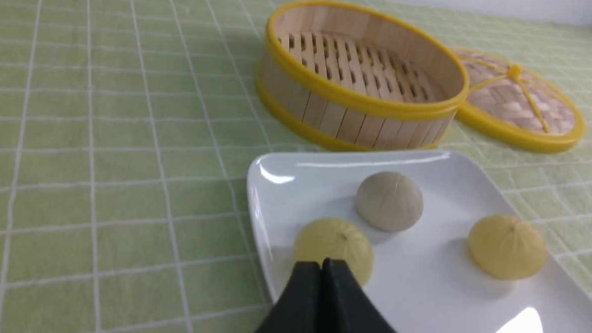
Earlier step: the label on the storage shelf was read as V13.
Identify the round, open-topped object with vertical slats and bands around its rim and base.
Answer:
It is a steamer-style basket.
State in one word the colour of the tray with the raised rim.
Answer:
White
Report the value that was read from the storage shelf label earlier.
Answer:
The storage shelf label was read as V13.
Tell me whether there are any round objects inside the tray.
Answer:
Yes, there are.
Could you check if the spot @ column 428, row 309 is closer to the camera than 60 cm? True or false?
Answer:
true
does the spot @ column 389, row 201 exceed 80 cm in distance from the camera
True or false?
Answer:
false
